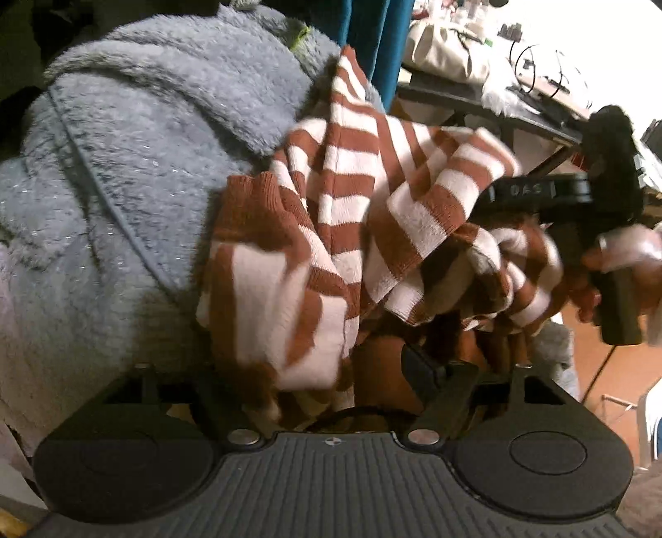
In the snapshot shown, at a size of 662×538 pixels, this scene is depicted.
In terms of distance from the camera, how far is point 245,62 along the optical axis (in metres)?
0.152

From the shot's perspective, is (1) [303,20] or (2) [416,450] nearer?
(2) [416,450]

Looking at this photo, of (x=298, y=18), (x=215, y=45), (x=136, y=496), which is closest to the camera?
(x=136, y=496)

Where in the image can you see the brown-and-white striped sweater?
[344,215]

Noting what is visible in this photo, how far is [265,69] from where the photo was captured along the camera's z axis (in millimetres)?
165

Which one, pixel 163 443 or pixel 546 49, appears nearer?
pixel 163 443

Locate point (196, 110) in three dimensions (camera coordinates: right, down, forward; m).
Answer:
(-0.073, -0.087, 0.137)

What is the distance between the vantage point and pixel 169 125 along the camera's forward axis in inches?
5.13

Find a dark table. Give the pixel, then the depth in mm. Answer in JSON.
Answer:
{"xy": [476, 104], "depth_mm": 433}

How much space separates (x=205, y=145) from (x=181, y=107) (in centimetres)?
2.6

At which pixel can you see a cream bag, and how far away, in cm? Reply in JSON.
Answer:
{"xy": [447, 50], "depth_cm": 41.4}

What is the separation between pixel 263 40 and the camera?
0.546 ft

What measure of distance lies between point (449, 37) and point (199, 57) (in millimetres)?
507

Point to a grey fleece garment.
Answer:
(137, 166)

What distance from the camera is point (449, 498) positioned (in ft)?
0.128

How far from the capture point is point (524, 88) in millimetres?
528

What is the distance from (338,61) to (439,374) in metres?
0.241

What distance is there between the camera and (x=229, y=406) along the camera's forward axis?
7.0cm

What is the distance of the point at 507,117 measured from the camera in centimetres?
44.1

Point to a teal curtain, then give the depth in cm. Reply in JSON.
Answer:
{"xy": [372, 50], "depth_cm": 29.9}

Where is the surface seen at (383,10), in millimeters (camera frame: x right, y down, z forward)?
(58, -296, 250)

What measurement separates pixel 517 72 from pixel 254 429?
2.776ft
